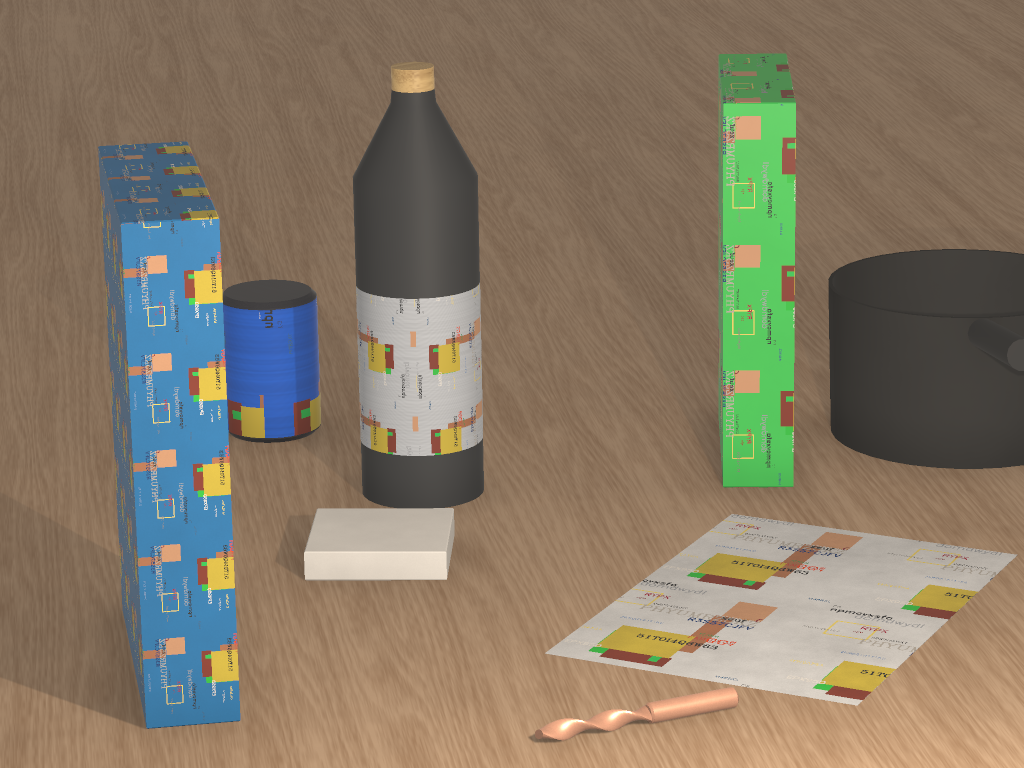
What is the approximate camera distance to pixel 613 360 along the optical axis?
277.1 cm

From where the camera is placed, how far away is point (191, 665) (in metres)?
2.028

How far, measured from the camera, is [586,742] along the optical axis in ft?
6.574

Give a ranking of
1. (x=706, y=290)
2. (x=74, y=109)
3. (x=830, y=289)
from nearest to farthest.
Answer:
(x=830, y=289) < (x=706, y=290) < (x=74, y=109)

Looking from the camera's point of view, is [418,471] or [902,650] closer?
[902,650]

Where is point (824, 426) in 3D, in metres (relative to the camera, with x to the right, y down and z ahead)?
(0.238, 0.032, 2.590)

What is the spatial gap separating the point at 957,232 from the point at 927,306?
524mm

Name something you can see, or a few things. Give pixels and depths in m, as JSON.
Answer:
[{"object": "can", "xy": [271, 360], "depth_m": 2.551}, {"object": "bottle", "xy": [418, 305], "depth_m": 2.374}]

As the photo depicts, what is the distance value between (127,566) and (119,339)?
0.541 ft

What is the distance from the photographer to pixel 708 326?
286.4cm

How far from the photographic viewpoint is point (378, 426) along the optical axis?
241.1cm

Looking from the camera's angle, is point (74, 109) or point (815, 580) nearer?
point (815, 580)

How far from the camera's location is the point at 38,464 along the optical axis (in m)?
2.532

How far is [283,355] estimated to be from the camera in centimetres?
255.2

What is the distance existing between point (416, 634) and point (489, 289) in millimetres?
848

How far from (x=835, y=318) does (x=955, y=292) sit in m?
0.158

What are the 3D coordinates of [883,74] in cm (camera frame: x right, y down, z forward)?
(42.1, -35.1, 386.2)

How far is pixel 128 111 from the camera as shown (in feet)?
12.262
